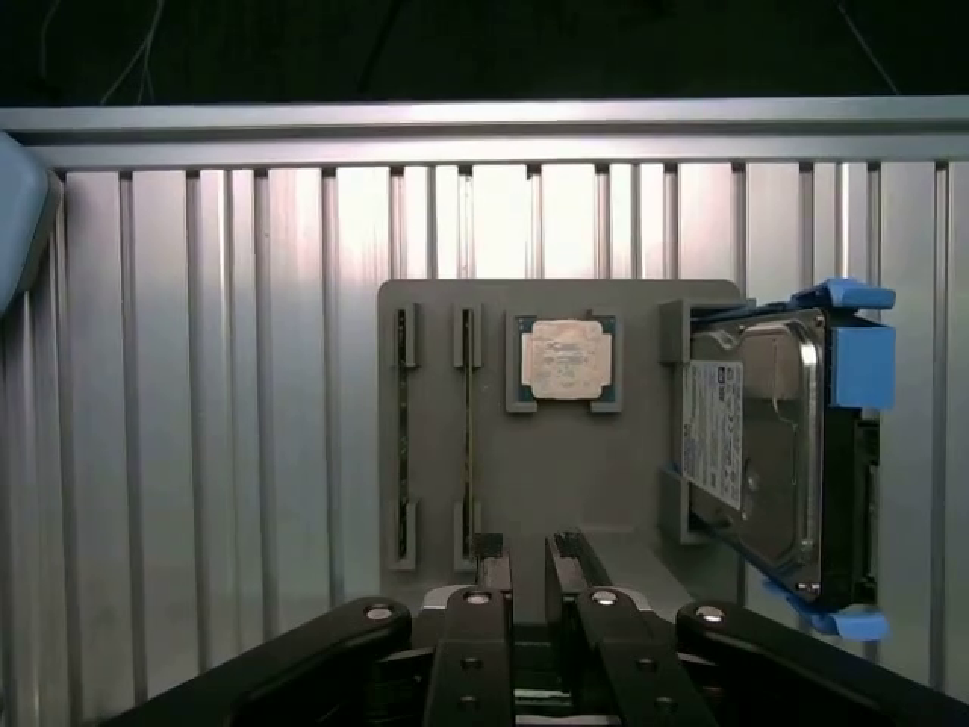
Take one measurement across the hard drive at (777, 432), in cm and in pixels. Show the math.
Actual span ~ 10.0 cm
Edges: (777, 312), (779, 584)
Apparent span = sqrt((779 - 777)**2 + (584 - 312)**2) = 272 px
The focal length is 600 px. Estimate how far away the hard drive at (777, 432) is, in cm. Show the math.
Distance = focal length * actual span / apparent span = 600 * 10.0 / 272 = 22.1 cm
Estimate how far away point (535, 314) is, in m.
0.327
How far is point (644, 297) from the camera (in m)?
0.340
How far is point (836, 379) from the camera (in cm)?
18.9
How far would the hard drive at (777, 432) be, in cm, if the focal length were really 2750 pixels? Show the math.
Distance = focal length * actual span / apparent span = 2750 * 10.0 / 272 = 101.1 cm
